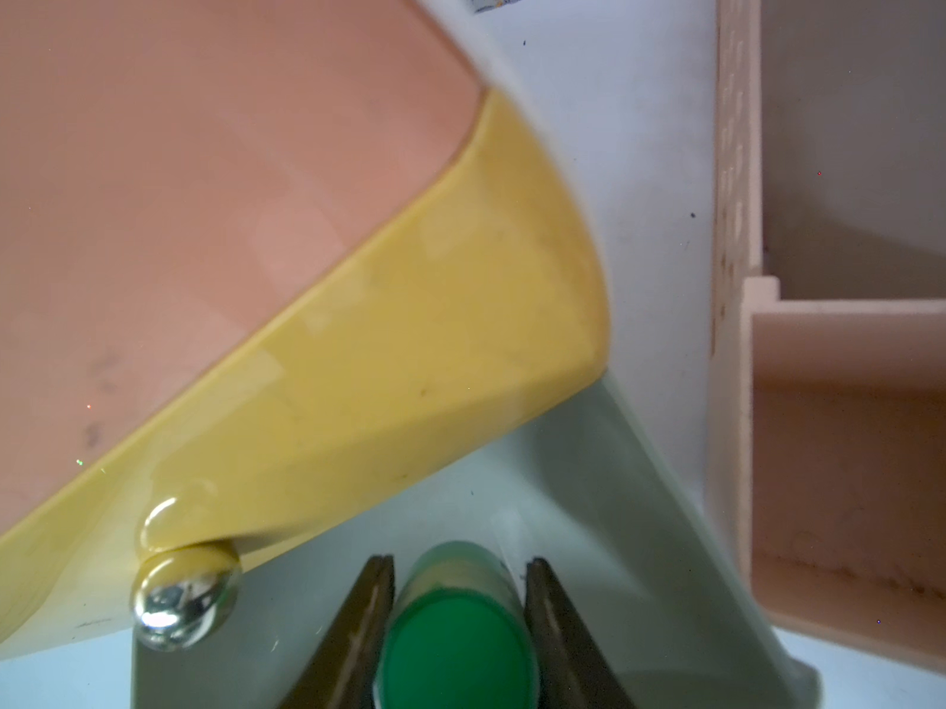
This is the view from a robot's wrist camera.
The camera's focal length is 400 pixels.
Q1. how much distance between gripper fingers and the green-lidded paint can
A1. 1.0 inches

